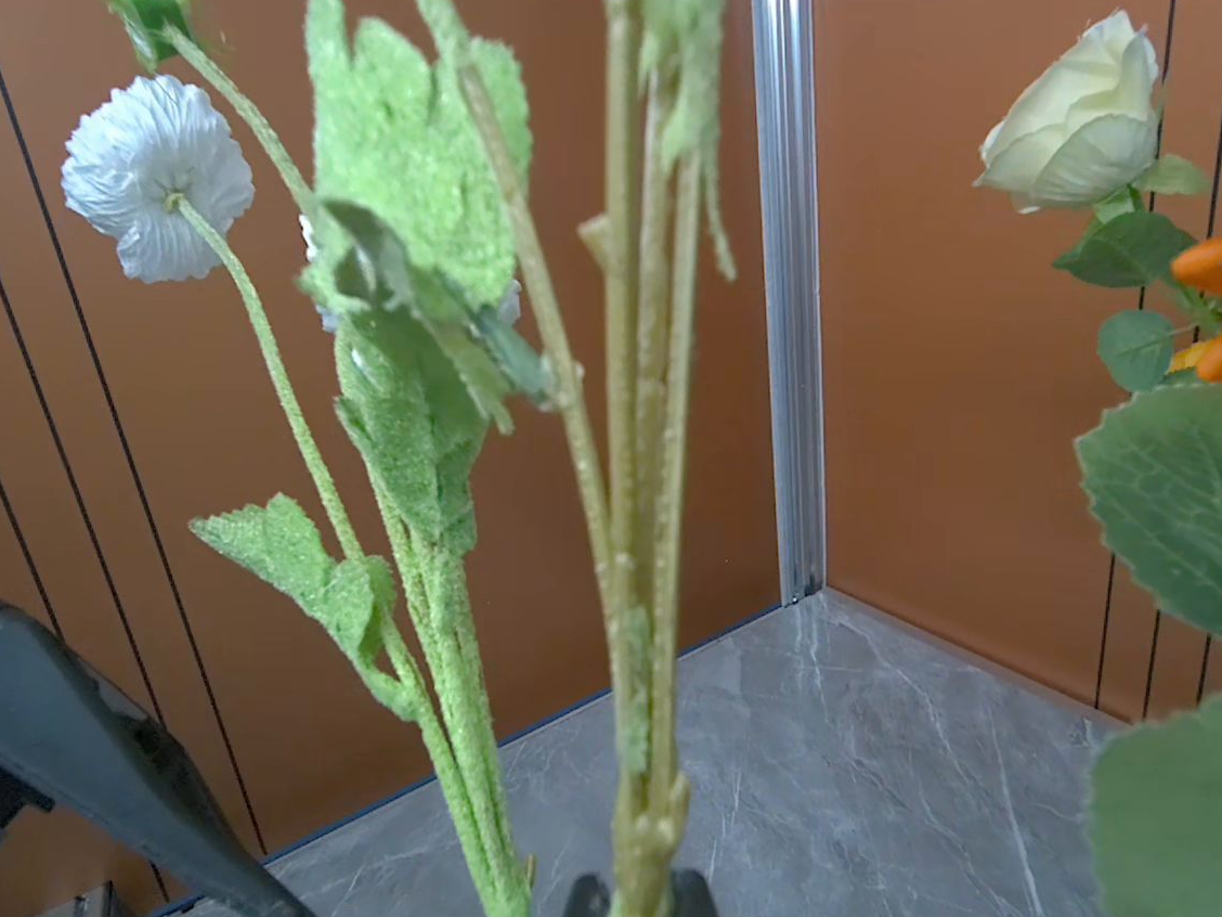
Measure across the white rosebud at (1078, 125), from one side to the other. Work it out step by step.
Physical span ≈ 5.4 cm
Edge pixels: (1035, 80), (1131, 180)
Apparent span = sqrt((1131 - 1035)^2 + (180 - 80)^2) = 139 px
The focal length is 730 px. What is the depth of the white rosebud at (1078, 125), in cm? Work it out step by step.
Distance from the camera = focal length * physical span / apparent span = 730 * 5.4 / 139 = 28.4 cm
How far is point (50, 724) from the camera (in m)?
0.133
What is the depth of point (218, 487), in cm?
55.1
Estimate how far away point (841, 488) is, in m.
0.840
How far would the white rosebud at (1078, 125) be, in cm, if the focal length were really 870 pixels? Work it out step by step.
Distance from the camera = focal length * physical span / apparent span = 870 * 5.4 / 139 = 33.8 cm
